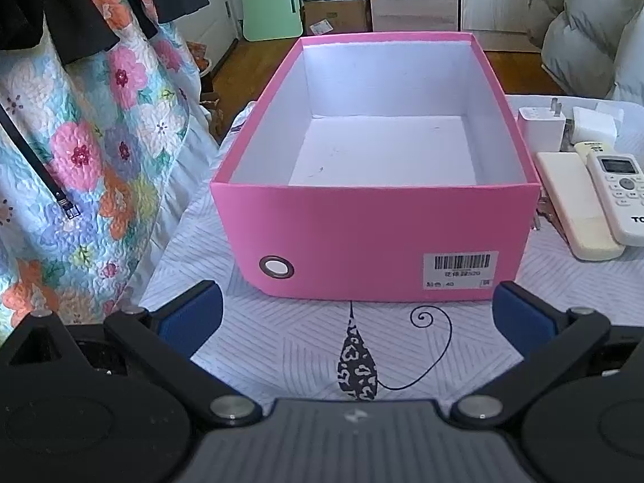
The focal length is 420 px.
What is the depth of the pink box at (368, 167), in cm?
27.7
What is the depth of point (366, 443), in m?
0.05
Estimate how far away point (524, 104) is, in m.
0.53
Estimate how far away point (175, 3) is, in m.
0.92
